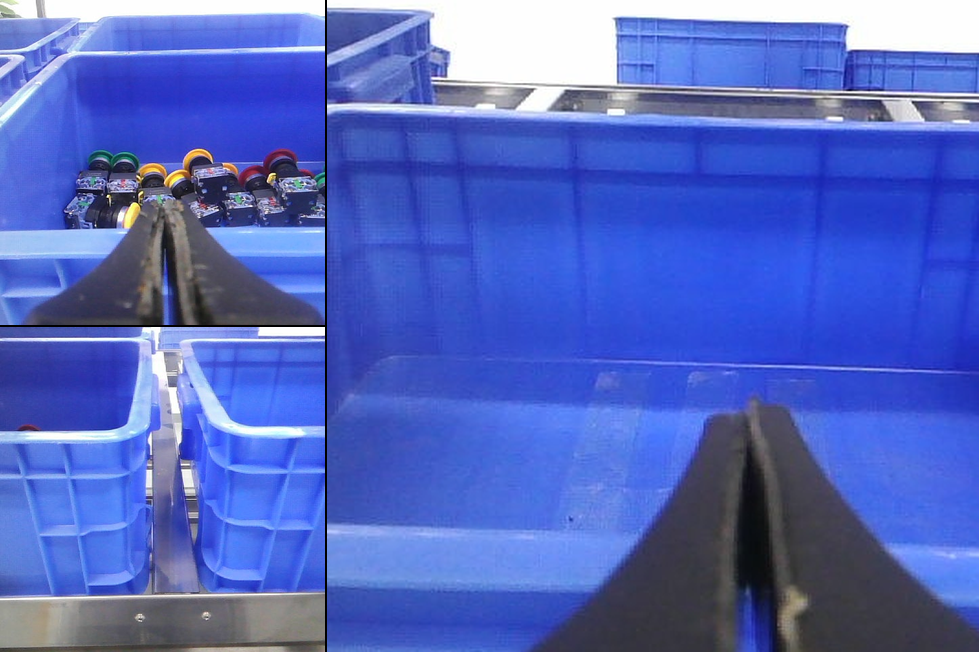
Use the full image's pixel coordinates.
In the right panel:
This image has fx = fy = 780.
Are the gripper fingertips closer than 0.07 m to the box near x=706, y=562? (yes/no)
yes

